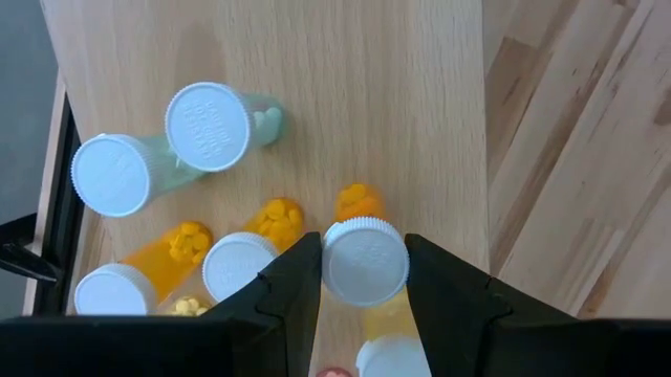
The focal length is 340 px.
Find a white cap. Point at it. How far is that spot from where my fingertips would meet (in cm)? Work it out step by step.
Where the fingertips would meet: pixel (369, 250), depth ≈ 11.0 cm
White cap: pixel (115, 292), depth ≈ 11.5 cm
Forward = object depth - fingertip depth = 11.5 - 11.0 = 0.5 cm
Right of the fingertips ≈ -8.6 cm
Down from the fingertips ≈ 1.6 cm
Total distance = √(forward² + right² + down²) = √(0.5² + (-8.6)² + 1.6²) = 8.8 cm
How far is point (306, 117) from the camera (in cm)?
15.9
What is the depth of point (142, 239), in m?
0.179
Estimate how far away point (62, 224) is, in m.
0.316
